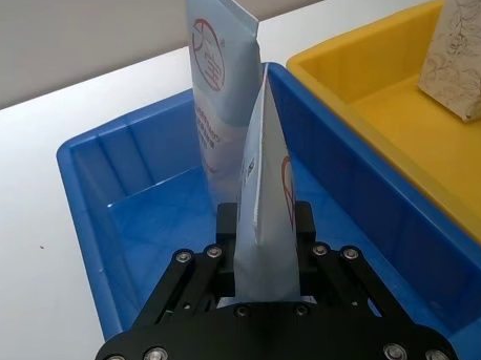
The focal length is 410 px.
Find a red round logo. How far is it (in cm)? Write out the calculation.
Position in the image: (206, 49)
Endpoints: (199, 19), (216, 90)
Apparent size = sqrt((216 - 199)**2 + (90 - 19)**2) = 73 px
Real size ~ 3.8 cm
Depth = focal length * real size / apparent size = 410 * 3.8 / 73 = 21.3 cm
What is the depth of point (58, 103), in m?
0.425
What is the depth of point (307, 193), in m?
0.315
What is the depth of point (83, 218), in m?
0.240
